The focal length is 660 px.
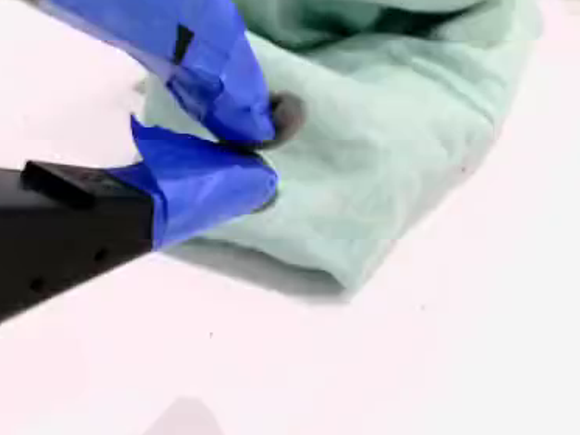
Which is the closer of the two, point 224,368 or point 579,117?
point 224,368

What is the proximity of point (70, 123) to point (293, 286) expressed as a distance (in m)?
0.113

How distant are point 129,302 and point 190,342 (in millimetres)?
22

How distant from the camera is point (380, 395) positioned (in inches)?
5.93

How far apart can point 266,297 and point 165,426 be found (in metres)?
0.042

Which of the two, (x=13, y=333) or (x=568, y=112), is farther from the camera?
(x=568, y=112)

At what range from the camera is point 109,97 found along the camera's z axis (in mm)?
253

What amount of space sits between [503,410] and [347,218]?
60mm

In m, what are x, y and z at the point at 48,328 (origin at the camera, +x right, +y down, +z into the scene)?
(-0.056, 0.028, 0.168)

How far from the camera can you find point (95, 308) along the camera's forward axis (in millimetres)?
173

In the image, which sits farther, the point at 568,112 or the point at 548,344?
the point at 568,112

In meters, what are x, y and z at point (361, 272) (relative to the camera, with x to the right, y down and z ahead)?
(0.018, 0.015, 0.171)

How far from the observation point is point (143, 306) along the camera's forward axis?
173mm

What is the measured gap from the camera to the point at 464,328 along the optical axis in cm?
16.4

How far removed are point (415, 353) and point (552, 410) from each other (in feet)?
0.105

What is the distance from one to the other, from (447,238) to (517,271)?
0.86 inches

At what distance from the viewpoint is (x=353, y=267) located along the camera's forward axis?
6.66 inches

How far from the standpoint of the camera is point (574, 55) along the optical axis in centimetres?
28.0

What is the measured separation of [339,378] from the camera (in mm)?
154

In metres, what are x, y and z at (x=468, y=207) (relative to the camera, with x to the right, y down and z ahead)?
(0.055, -0.003, 0.201)

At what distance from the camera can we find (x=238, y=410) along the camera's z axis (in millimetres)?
149
